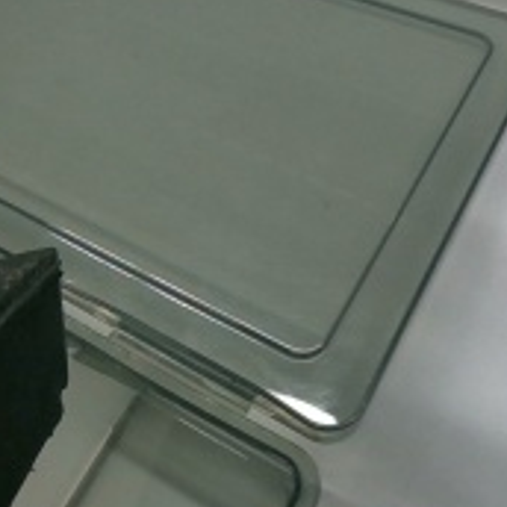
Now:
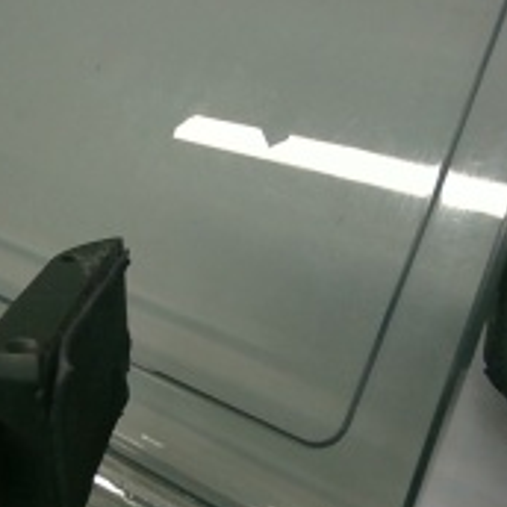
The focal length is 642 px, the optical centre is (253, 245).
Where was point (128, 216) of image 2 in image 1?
[151, 176]
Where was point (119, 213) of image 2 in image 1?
[143, 172]
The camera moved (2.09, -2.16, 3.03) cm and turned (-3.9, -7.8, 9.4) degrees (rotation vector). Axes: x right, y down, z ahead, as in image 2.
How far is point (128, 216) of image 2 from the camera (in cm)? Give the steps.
In image 1: (151, 176)
Lens distortion: small
Corrected for the turn = (151, 176) rotated by (3.9, 7.8, -9.4) degrees = (225, 143)
Parallax in x = 225 - 128 = 97 px
Pixels from centre = 225 - 253 = -28 px
Depth = (focal length * move right - pixels from centre * move ahead) / parallax = (642 * 2.09 - (-28) * 3.03) / 97 = (1341.78 - (-84.84)) / 97 = 1426.62 / 97 = 14.7 cm
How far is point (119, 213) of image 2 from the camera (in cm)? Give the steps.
In image 1: (143, 172)
Lens distortion: small
Corrected for the turn = (143, 172) rotated by (3.9, 7.8, -9.4) degrees = (217, 141)
Parallax in x = 217 - 119 = 98 px
Pixels from centre = 217 - 253 = -36 px
Depth = (focal length * move right - pixels from centre * move ahead) / parallax = (642 * 2.09 - (-36) * 3.03) / 98 = (1341.78 - (-109.08)) / 98 = 1450.86 / 98 = 14.8 cm
